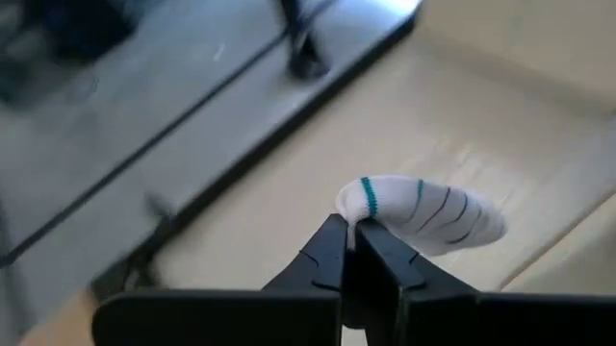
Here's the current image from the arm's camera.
If I'm looking through this camera, how far away is the surface at <21, 176> (m)? No need to be exact. Tell me briefly. 1.63 meters.
If I'm looking through this camera, how far away is the surface at <562, 199> (m)? No need to be exact. Tell me briefly. 0.32 meters.
If I'm looking through this camera, how far away is the surface at <476, 163> (m)? No need to be exact. Tell me briefly. 0.36 meters.
If I'm looking through this camera, how far away is the surface at <42, 183> (m)? No need to be exact. Tell me briefly. 1.56 meters.
If I'm looking through this camera, how far away is the surface at <575, 33> (m)? No need to be exact. Tell me briefly. 0.35 meters.
If I'm looking through this camera, how far away is the surface at <80, 261> (m)? No need to be exact. Tell me briefly. 1.26 meters.
What's the length of the vector from the surface at <562, 199> to the surface at <21, 176> (m)? No need to be exact. Tell me briefly. Close to 2.22 meters.
What is the depth value of the surface at <283, 164> (m)? No need to be exact. Tell me briefly. It's about 0.41 meters away.
